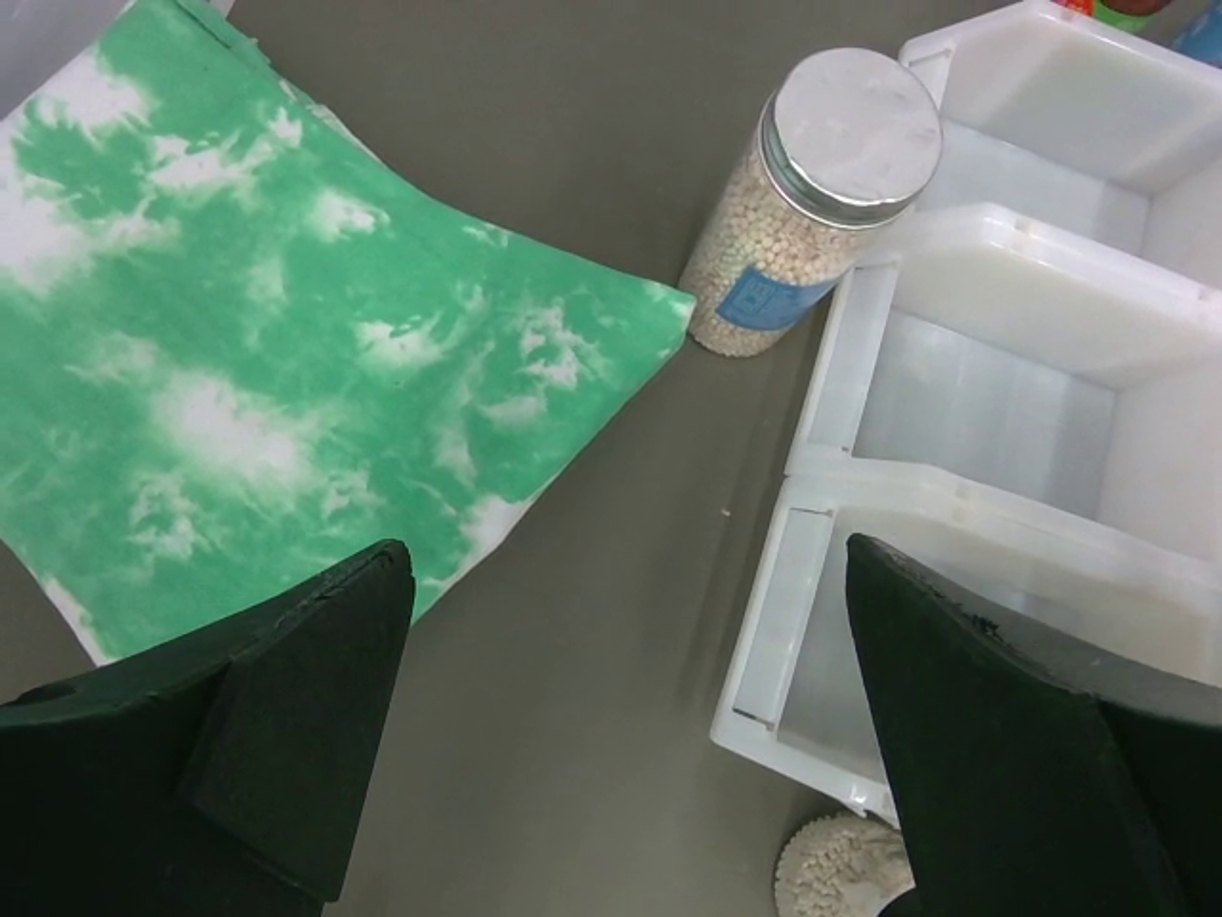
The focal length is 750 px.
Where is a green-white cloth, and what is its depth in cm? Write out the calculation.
Location: (277, 363)
Opposite edges: (89, 649), (381, 167)
Span in pixels = √((381 - 89)² + (649 - 167)²) = 564 px
Physical span ≈ 23.0 cm
Distance = focal length · physical span / span in pixels = 750 · 23.0 / 564 = 30.6 cm
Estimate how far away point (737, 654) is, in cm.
31.6
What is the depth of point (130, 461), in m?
0.297
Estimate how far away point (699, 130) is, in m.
0.392
